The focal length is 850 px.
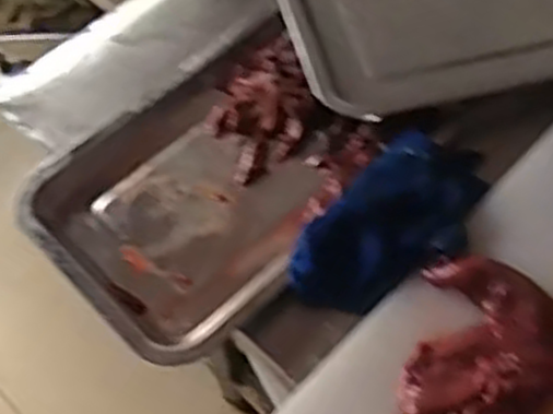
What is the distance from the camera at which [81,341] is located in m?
1.31

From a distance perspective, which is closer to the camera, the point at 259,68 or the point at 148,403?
the point at 259,68

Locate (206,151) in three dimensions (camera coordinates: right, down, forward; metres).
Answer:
(-0.055, -0.045, 0.690)

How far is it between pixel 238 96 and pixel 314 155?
0.265 ft

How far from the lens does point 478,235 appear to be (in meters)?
0.60

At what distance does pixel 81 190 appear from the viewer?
0.67m

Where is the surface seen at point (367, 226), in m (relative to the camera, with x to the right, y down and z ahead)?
(0.064, 0.014, 0.587)

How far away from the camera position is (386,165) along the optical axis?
24.05 inches

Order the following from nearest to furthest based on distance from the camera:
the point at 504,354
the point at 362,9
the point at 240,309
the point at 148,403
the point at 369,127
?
the point at 504,354 → the point at 240,309 → the point at 369,127 → the point at 362,9 → the point at 148,403

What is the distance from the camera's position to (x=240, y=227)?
2.111ft

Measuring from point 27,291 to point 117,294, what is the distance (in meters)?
0.85

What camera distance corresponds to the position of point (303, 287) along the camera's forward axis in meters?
0.58

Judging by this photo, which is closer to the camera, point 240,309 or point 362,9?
point 240,309

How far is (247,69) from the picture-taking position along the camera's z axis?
70.6cm

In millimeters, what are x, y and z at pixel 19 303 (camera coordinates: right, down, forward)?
(-408, 154, 1433)

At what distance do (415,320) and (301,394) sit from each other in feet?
0.29

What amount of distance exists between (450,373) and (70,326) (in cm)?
90.8

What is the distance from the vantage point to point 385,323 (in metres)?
0.56

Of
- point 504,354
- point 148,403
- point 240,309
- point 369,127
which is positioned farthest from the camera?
point 148,403

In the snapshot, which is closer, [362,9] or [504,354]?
[504,354]

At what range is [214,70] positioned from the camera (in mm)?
713

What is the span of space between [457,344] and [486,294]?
4.0 cm

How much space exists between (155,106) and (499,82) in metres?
0.28
